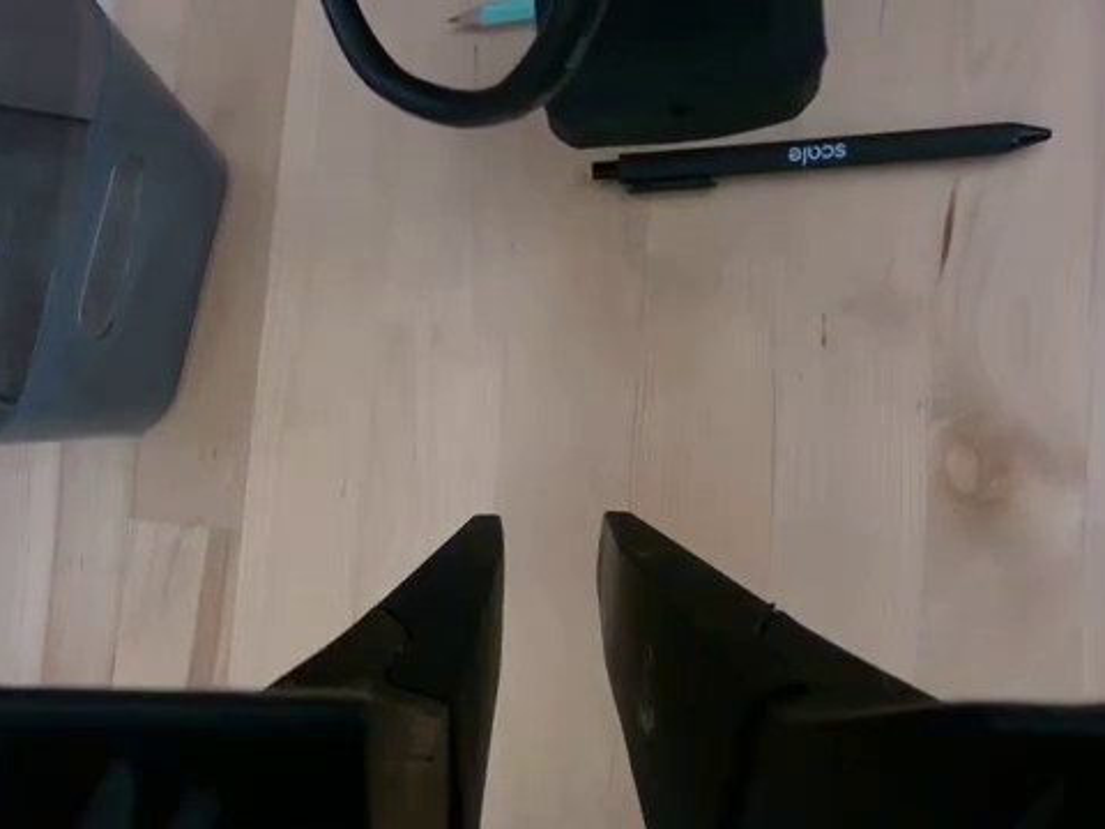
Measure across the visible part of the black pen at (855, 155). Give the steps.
True size ≈ 14.9 cm
Opposite edges: (592, 177), (1049, 139)
Size in the image = √((1049 - 592)² + (177 - 139)²) = 459 px
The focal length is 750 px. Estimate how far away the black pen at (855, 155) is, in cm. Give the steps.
Depth = focal length × true size / size in the image = 750 × 14.9 / 459 = 24.3 cm
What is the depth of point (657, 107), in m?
0.17
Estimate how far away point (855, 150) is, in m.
0.25
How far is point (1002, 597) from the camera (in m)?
0.23
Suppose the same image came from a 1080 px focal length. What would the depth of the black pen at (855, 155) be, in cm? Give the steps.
Depth = focal length × true size / size in the image = 1080 × 14.9 / 459 = 35.1 cm
